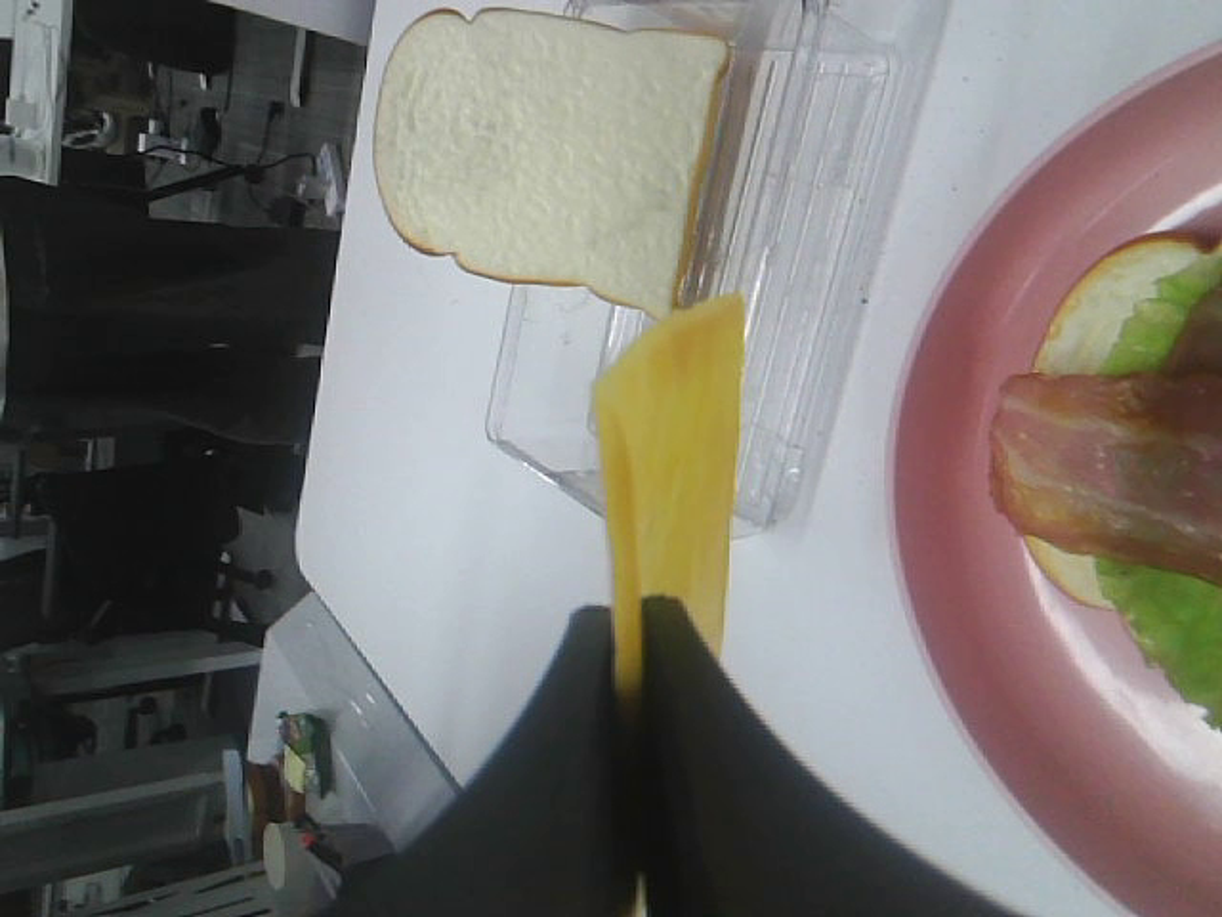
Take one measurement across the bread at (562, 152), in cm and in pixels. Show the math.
True span ≈ 12.7 cm
Edges: (377, 116), (699, 180)
Apparent span = √((699 − 377)² + (180 − 116)²) = 328 px
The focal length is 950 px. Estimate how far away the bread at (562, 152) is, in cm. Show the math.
Depth = focal length × true span / apparent span = 950 × 12.7 / 328 = 36.8 cm
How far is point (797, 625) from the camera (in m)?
0.342
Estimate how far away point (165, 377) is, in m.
1.288
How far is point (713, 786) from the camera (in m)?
0.077
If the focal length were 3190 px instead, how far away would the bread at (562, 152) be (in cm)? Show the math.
Depth = focal length × true span / apparent span = 3190 × 12.7 / 328 = 123.5 cm
